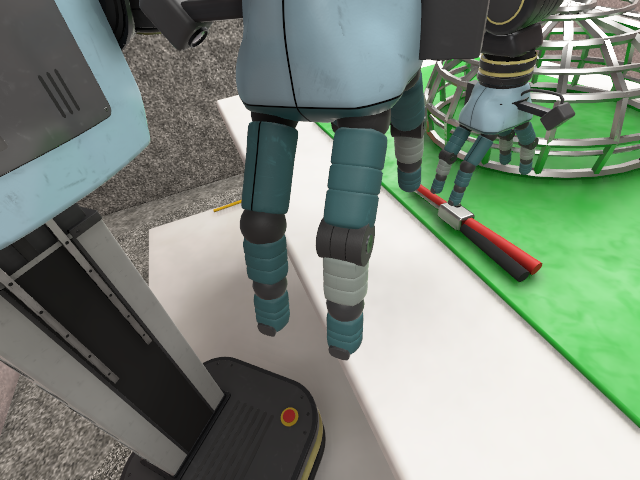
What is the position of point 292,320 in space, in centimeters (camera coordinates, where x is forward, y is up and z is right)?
(143.2, -33.9, -11.6)

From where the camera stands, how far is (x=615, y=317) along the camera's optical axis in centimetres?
42.9

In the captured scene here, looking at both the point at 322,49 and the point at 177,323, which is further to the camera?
the point at 177,323

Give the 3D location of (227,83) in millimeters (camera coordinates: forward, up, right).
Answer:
(2079, 957, -566)

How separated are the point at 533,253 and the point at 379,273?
9.32 inches

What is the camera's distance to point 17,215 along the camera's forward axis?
0.28 metres

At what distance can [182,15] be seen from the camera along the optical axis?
0.15m

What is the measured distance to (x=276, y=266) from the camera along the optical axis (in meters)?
0.14

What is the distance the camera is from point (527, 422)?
0.36 metres

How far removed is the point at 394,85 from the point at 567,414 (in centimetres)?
42.4

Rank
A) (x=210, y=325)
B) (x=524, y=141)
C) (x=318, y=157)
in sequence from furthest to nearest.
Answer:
(x=210, y=325) > (x=318, y=157) > (x=524, y=141)

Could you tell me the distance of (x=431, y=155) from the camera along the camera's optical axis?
2.562ft

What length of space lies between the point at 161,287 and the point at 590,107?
1.77 meters

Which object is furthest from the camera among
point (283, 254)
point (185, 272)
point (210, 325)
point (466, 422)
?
point (185, 272)

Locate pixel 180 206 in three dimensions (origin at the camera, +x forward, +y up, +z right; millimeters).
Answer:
(2242, 221, -920)

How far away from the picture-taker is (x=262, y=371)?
101.2 cm

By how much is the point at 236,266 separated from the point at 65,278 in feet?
4.00

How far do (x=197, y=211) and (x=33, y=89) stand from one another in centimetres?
197.1

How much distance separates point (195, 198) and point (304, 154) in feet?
5.31

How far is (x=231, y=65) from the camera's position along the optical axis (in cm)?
203.0

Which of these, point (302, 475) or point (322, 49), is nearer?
point (322, 49)

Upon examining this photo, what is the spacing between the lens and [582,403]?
14.58 inches

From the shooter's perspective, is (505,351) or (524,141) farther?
(524,141)
